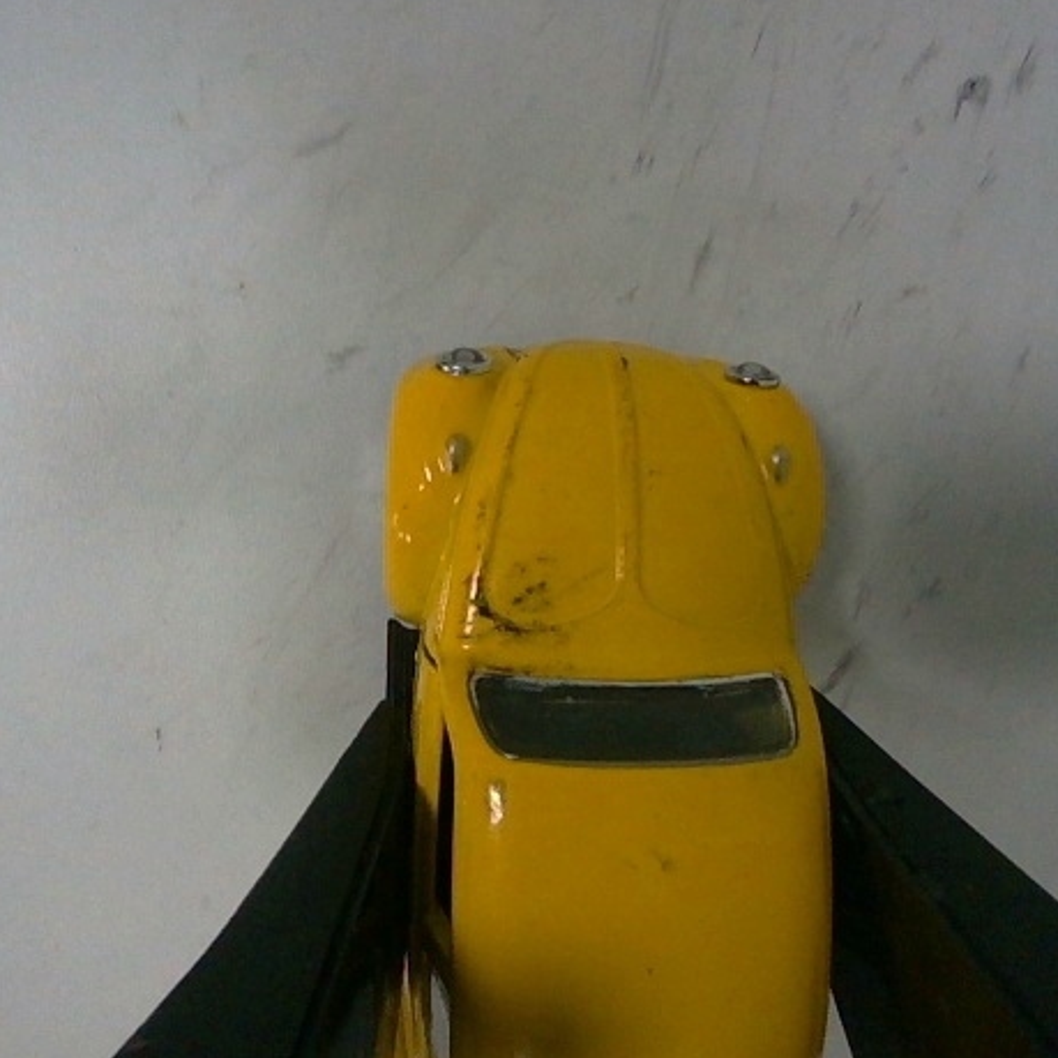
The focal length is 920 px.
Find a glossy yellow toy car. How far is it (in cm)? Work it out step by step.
Pixel: (607, 508)
Endpoints: (416, 703), (812, 703)
Size in pixels = 812 - 416 = 396 px
Actual size ~ 3.6 cm
Depth = focal length * actual size / size in pixels = 920 * 3.6 / 396 = 8.4 cm
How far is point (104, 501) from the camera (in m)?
0.110
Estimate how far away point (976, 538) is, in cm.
11.6
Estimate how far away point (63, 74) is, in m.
0.105
